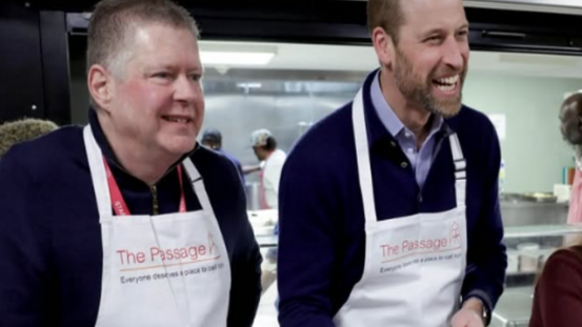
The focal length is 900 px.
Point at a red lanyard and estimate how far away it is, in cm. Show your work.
Position in the image: (121, 200)
Edge pixels: (109, 190), (183, 195)
Size in pixels = sqrt((183 - 109)^2 + (195 - 190)^2) = 74 px
True size: about 12.0 cm
Distance from the camera = focal length * true size / size in pixels = 900 * 12.0 / 74 = 145.9 cm
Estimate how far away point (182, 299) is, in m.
1.51
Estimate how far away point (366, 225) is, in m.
1.61
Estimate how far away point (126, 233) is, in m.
1.46
